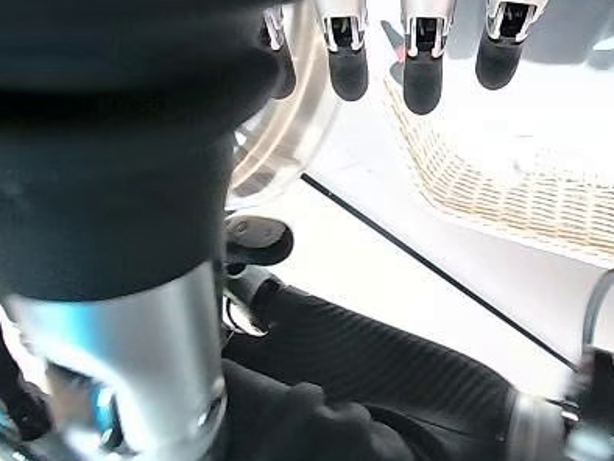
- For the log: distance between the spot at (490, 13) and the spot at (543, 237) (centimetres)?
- 31.0 cm.
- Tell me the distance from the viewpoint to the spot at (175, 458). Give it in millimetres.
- 110 mm.
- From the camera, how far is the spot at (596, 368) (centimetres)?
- 13.1 cm.
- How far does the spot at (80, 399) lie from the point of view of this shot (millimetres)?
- 91 mm.
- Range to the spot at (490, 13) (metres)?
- 0.143 m.
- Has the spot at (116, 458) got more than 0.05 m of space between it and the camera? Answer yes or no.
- Yes.
